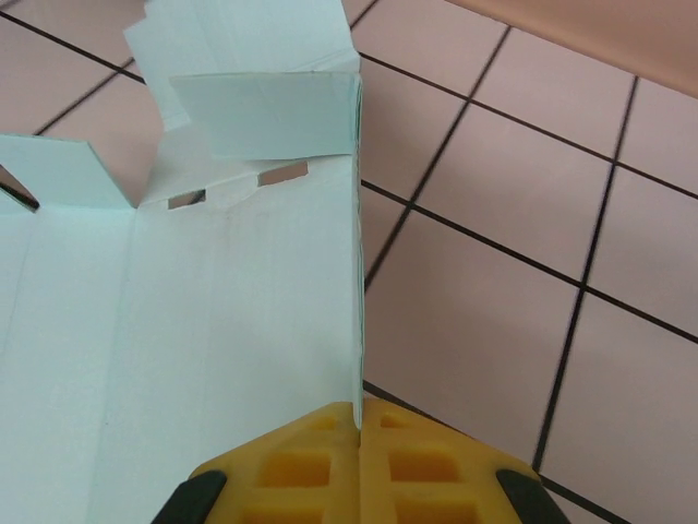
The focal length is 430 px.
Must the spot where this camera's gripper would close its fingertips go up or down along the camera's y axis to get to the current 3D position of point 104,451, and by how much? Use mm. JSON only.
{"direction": "down", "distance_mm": 26}

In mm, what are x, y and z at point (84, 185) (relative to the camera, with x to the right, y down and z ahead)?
(-97, -30, 157)

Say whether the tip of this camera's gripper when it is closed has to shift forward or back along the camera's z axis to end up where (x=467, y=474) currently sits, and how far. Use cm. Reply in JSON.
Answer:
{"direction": "back", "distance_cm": 3.1}

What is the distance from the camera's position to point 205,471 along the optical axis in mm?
64

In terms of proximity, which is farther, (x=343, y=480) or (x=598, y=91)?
(x=598, y=91)

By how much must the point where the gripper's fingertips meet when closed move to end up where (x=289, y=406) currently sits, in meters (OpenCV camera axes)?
(-0.019, 0.005, 0.029)

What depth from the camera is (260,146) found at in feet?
0.502

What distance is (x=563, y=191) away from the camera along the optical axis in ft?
0.831

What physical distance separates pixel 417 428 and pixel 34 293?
0.506 ft

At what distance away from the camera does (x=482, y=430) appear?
0.184 metres

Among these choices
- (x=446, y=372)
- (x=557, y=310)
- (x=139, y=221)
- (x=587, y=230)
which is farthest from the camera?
(x=587, y=230)

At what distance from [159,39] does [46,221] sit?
0.279ft

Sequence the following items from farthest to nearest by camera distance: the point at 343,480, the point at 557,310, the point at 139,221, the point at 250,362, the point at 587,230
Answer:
the point at 587,230, the point at 557,310, the point at 139,221, the point at 250,362, the point at 343,480

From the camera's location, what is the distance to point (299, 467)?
0.072 meters

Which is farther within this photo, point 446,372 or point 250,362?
point 446,372

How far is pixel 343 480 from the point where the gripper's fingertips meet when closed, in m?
0.032

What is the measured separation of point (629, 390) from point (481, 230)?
10.3 centimetres

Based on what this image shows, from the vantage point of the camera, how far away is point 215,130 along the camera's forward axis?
0.154 m

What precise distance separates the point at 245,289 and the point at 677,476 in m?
0.197

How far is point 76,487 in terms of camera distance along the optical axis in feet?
0.456

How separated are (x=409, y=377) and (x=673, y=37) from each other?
0.323 meters

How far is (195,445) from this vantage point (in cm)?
13.0

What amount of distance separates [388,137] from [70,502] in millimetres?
228

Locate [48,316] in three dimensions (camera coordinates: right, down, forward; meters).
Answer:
(-0.110, 0.018, 0.156)

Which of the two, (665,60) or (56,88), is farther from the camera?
(665,60)

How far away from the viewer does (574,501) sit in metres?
0.174

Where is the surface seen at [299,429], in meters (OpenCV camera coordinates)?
(-0.009, 0.029, 0.077)
